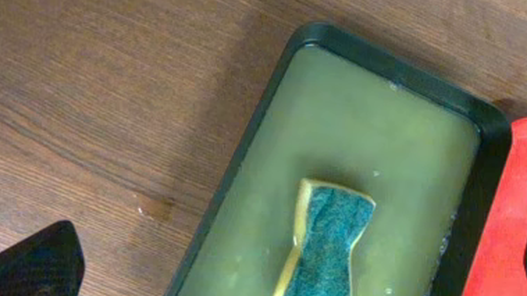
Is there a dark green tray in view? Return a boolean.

true

